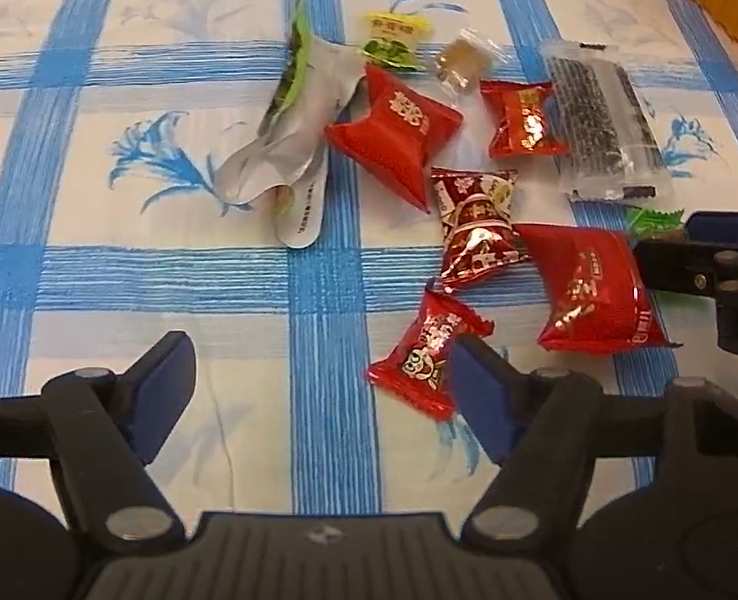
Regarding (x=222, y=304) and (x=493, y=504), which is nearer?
(x=493, y=504)

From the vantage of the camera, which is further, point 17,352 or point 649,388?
point 649,388

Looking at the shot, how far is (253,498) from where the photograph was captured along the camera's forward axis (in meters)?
0.189

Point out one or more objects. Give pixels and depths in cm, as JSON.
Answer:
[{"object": "small red candy", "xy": [423, 344], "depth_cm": 20.1}]

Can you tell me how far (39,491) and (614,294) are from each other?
0.643 feet

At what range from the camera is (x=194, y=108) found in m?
0.252

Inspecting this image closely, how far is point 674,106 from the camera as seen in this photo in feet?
0.937

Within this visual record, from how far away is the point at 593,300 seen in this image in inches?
7.73

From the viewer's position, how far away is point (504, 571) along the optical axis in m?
0.059

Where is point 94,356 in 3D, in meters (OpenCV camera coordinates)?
(-0.094, 0.022, 0.202)

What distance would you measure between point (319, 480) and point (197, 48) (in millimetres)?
200

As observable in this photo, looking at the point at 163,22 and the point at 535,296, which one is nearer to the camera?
the point at 535,296

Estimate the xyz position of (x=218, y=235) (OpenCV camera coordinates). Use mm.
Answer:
(-56, -23, 227)

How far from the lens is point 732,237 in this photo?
19.7 centimetres

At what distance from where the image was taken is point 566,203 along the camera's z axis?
0.252 metres

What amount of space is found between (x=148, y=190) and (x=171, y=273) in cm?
3.9

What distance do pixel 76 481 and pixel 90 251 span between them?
0.169m

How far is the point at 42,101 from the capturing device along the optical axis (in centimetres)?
24.5
